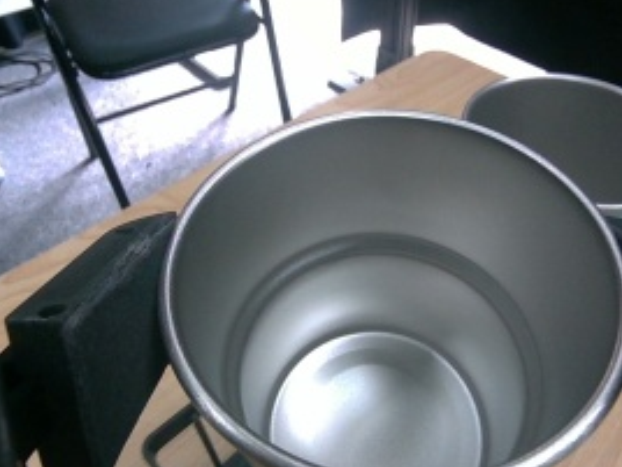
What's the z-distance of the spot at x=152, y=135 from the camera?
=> The depth is 144.4 centimeters.
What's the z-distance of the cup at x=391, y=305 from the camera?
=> The depth is 13.5 centimeters.
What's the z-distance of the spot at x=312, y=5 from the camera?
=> The depth is 199.6 centimeters.
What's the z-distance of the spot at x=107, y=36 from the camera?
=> The depth is 95.6 centimeters.
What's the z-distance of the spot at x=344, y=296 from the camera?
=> The depth is 13.4 centimeters.
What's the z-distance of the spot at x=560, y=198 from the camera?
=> The depth is 8.9 centimeters.
